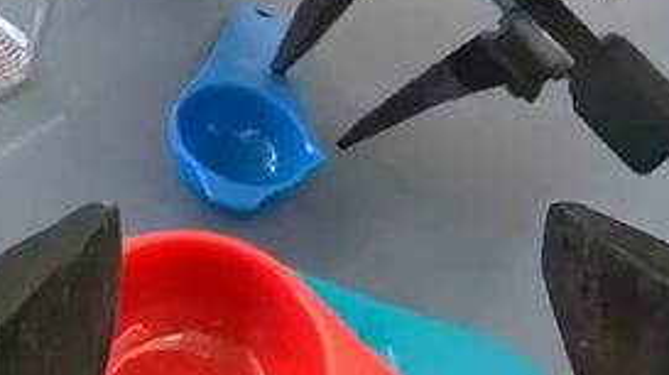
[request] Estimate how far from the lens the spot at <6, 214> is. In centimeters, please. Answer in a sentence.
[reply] Looking through the camera, the spot at <6, 214> is about 25.2 centimetres away.
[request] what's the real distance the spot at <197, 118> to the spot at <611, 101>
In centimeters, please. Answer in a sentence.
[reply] The actual distance between the spot at <197, 118> and the spot at <611, 101> is close to 13.8 centimetres.
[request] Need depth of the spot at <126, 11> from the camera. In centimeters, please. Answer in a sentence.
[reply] The depth of the spot at <126, 11> is 33.0 centimetres.
